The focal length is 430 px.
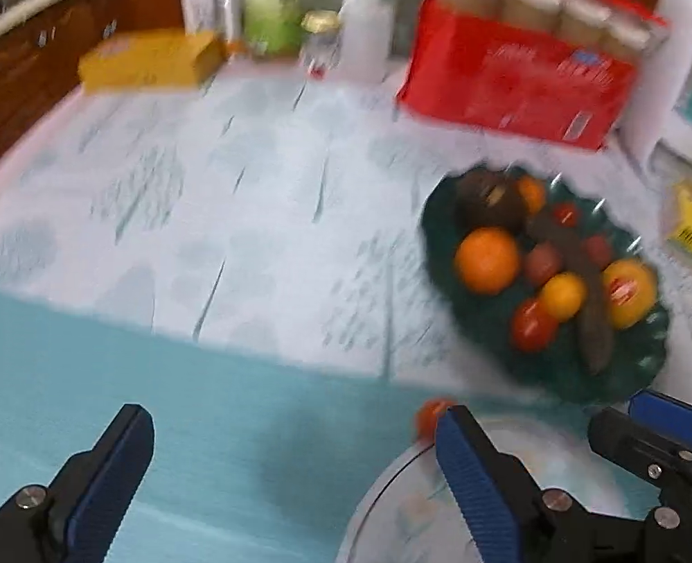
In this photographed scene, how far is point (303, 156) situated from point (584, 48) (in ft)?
1.081

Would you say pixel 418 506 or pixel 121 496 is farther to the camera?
pixel 418 506

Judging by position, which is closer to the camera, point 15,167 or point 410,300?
point 410,300

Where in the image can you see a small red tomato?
(431, 416)

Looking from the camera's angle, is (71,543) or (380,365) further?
(380,365)

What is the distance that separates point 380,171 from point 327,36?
0.241m

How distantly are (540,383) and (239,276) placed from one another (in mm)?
222

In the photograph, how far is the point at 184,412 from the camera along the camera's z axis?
0.234 m

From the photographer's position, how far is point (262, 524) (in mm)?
201

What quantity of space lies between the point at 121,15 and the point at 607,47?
6.132 ft

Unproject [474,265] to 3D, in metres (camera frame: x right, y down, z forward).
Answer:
(0.091, -0.012, 0.291)

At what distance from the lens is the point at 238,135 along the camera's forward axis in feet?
1.352

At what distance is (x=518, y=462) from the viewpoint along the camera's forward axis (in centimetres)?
8.7

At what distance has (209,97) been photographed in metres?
0.462

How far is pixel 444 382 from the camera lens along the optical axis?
0.267 metres

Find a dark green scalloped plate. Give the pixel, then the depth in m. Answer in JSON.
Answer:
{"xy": [632, 378], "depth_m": 0.259}

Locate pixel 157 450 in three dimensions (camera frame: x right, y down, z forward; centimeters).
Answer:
(-10.8, 9.9, 21.7)

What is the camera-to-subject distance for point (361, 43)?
1.549 ft

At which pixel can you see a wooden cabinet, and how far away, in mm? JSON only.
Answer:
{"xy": [28, 63], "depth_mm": 994}

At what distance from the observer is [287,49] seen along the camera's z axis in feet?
1.661
